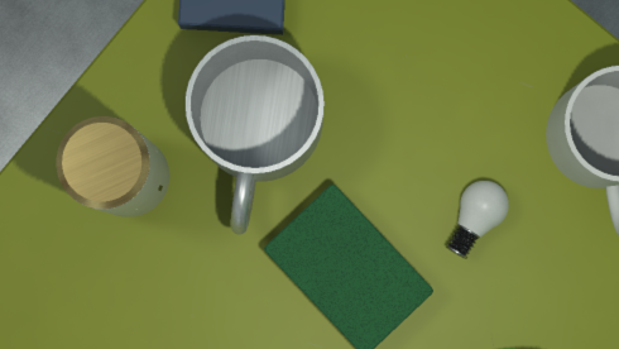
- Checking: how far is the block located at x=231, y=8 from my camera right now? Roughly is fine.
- ~1026 millimeters.
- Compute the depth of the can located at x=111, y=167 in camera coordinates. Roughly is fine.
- ~908 millimeters.
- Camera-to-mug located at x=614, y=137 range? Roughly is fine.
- ~1038 millimeters.
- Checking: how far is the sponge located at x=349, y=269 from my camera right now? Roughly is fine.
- ~1007 millimeters.
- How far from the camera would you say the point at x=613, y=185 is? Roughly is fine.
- ~1005 millimeters.
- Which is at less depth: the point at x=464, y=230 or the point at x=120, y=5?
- The point at x=464, y=230.
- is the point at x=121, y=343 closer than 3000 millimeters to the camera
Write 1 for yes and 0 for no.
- 1
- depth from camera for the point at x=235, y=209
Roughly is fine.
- ~966 millimeters.
